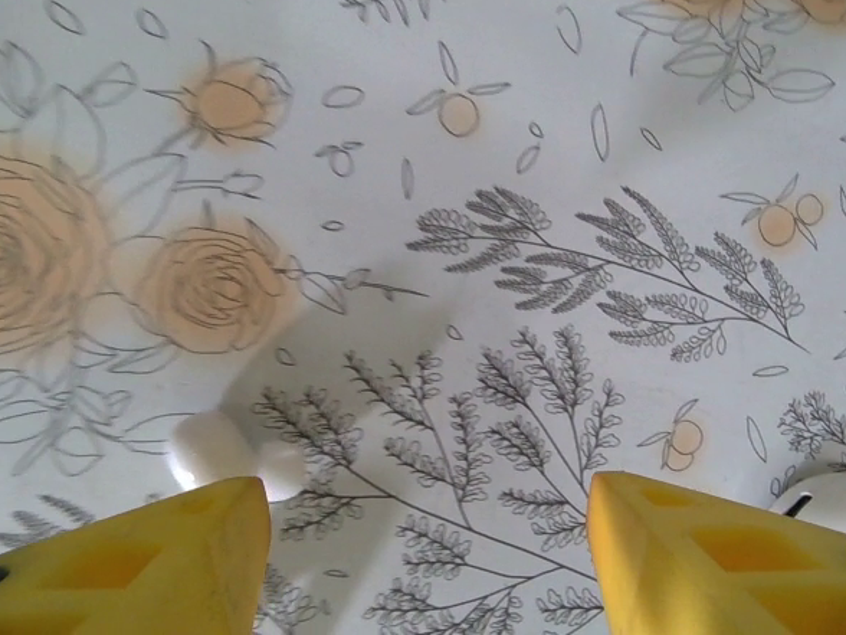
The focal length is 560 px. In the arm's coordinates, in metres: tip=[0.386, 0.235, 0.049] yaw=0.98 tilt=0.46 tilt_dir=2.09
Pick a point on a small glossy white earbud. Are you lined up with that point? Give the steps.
Small glossy white earbud: at (209, 451)
Spot straight below the gripper: (395, 442)
Gap right in the image: about -0.038 m
Gap up in the image: about 0.003 m
Image right, in the arm's axes = (cos(yaw), sin(yaw)) = (cos(0.98), sin(0.98)) = (0.557, 0.830)
Image up, in the arm's axes = (-sin(yaw), cos(yaw)) = (-0.830, 0.557)
Move = gap right * image right + gap up * image up = -0.038 * (0.557, 0.830) + 0.003 * (-0.830, 0.557) = (-0.024, -0.030) m
Target = tip + move = (0.386, 0.235) + (-0.024, -0.030) = (0.362, 0.205) m
Distance to move = sqrt((-0.024)^2 + (-0.030)^2) = 0.038 m
Lined up (within 0.02 m)? 0.038 >= 0.02, so no
